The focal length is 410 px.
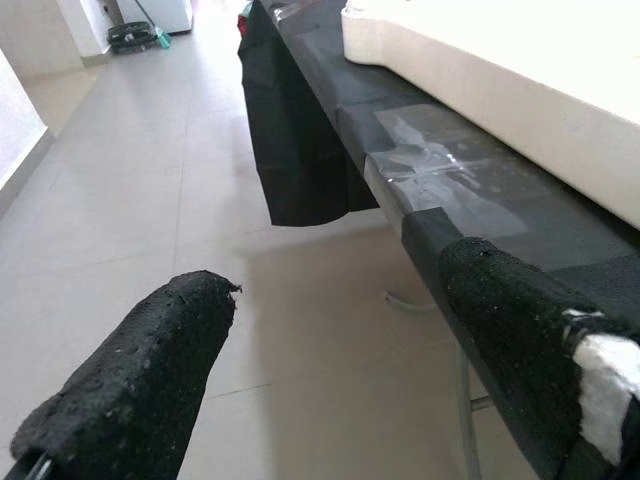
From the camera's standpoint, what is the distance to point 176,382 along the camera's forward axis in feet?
0.232

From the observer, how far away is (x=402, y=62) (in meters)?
0.297

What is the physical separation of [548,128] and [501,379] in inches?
5.87

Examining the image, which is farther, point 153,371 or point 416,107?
point 416,107

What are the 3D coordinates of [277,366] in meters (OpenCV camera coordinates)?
(-0.114, 0.289, 0.954)

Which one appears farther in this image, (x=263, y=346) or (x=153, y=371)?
(x=263, y=346)

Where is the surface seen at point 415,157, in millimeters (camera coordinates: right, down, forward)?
(47, -44, 219)

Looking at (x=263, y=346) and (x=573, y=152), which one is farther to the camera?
(x=263, y=346)

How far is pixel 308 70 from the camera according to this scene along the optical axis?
0.367 m

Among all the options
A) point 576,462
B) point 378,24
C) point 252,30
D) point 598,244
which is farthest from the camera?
point 252,30

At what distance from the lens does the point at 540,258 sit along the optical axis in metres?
0.158

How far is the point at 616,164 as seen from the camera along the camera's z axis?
16.1cm

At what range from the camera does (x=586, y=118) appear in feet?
0.549

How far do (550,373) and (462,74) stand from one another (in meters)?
0.212

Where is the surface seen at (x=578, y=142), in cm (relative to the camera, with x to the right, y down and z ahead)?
(10.6, -4.2, 17.4)

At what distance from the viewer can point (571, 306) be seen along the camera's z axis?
0.211ft

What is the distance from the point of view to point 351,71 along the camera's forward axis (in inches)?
12.97

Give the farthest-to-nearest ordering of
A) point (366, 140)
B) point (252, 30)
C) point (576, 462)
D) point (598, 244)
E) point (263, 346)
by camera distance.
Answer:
point (263, 346) → point (252, 30) → point (366, 140) → point (598, 244) → point (576, 462)

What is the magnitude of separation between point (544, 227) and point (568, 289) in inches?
4.34

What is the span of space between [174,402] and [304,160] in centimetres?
84.9

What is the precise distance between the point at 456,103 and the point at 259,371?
83.1 cm

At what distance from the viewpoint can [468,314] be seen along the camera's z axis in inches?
3.48

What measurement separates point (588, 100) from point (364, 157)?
0.107 metres
